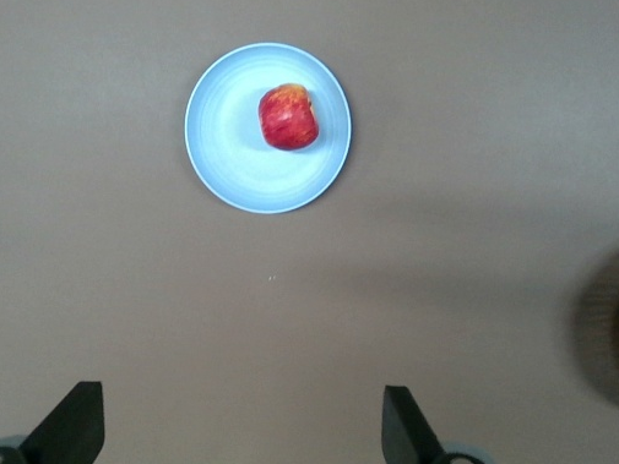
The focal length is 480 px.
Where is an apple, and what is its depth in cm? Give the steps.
Pixel: (289, 116)
Edges: (278, 87), (295, 149)
Size in pixels = √((295 - 278)² + (149 - 87)²) = 64 px
Actual size ≈ 7.0 cm
Distance = focal length × actual size / size in pixels = 480 × 7.0 / 64 = 52.5 cm
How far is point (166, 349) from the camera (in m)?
0.660
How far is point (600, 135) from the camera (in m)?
0.559
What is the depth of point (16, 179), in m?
0.631
